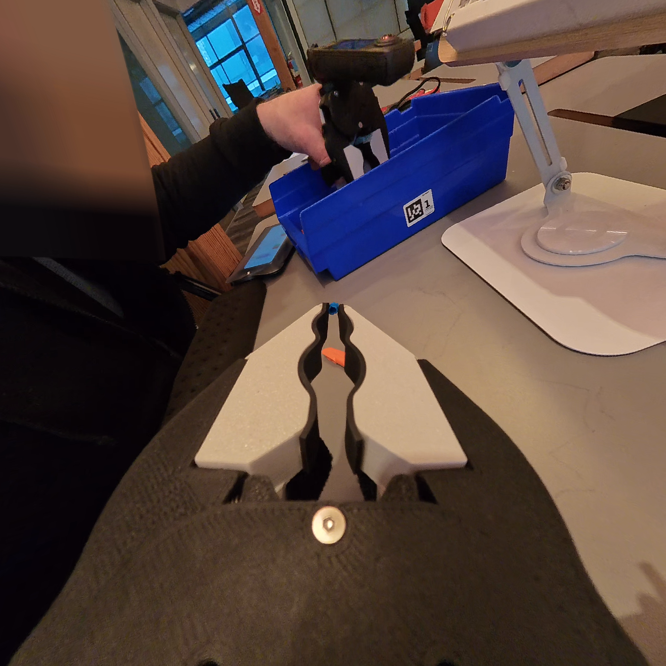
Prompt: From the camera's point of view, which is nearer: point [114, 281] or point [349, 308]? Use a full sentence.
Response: Comparing point [114, 281] with point [349, 308], the nearer to the camera is point [349, 308].

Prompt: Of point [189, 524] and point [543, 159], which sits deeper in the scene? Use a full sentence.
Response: In terms of distance to the camera, between point [189, 524] and point [543, 159] the larger belongs to point [543, 159].

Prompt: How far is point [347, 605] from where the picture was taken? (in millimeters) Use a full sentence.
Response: The depth at point [347, 605] is 41 mm.

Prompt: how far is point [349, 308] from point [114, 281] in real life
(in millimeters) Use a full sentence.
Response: Between point [114, 281] and point [349, 308], the distance is 329 mm.

